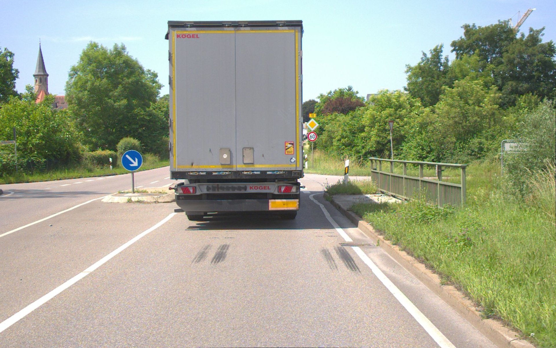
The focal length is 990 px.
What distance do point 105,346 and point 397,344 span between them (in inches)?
91.7

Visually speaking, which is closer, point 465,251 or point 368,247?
point 465,251

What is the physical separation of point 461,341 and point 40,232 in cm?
1167

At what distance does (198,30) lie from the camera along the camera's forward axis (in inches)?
723

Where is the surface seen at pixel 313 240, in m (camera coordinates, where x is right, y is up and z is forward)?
(0.63, -1.18, 16.88)

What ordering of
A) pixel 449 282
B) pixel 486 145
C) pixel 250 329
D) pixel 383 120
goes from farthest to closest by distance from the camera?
pixel 383 120 → pixel 486 145 → pixel 449 282 → pixel 250 329

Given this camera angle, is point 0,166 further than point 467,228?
Yes

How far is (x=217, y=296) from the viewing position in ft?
34.5

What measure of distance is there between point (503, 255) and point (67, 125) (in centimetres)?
4907

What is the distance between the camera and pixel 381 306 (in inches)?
390

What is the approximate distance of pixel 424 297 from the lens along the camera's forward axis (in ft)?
34.5

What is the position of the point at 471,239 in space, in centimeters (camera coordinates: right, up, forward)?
(254, -88, 1289)

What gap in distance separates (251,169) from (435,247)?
815 centimetres

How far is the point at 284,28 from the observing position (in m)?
18.3

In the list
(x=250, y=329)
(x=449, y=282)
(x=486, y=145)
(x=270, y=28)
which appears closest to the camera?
(x=250, y=329)

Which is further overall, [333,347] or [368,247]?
[368,247]

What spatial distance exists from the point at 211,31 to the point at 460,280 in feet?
30.7

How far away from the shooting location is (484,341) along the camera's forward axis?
817 centimetres

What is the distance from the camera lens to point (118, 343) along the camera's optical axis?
26.1 ft

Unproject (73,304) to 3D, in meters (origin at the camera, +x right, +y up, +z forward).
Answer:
(-2.01, -1.32, 9.81)

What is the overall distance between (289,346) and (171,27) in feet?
36.8

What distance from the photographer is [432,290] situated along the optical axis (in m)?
11.2

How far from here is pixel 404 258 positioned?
13.9 m
